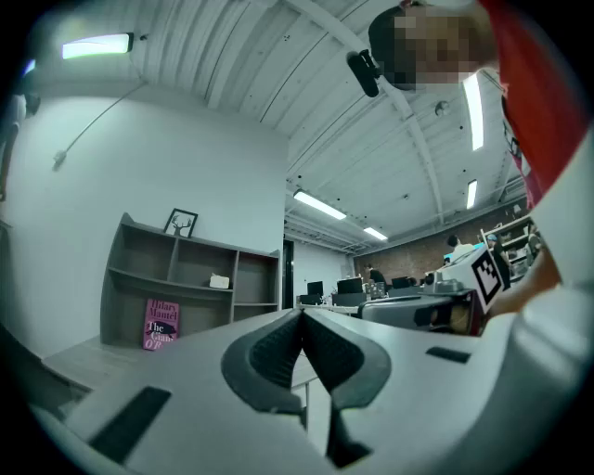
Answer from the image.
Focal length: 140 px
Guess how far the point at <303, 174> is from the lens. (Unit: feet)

Roughly 7.4 ft from the viewpoint.

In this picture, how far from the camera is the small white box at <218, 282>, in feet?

Depth: 2.0 ft.

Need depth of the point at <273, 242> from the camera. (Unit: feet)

3.3 ft from the camera.

